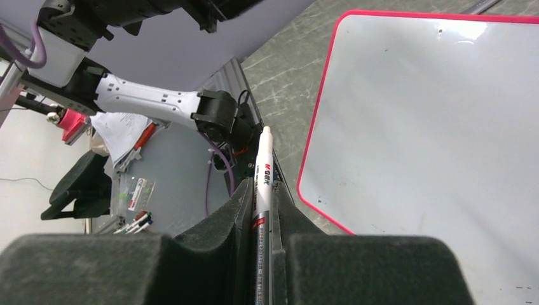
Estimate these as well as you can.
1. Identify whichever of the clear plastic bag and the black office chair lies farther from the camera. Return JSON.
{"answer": "black office chair"}
